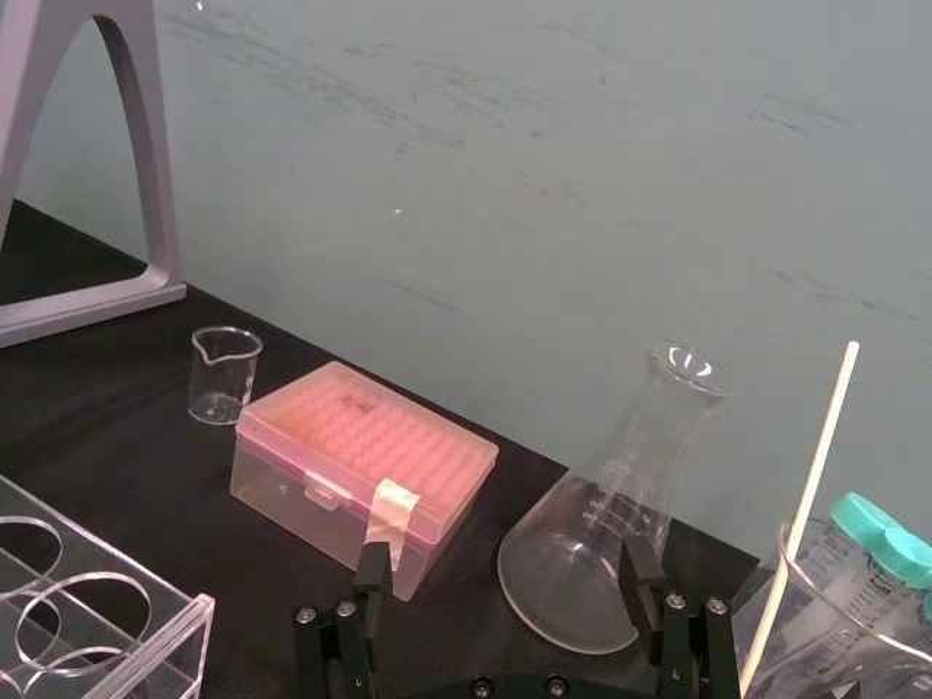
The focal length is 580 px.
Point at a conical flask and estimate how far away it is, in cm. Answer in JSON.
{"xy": [558, 557], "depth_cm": 28.1}
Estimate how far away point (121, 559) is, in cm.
16.8
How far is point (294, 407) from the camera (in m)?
0.30
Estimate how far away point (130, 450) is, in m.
0.31
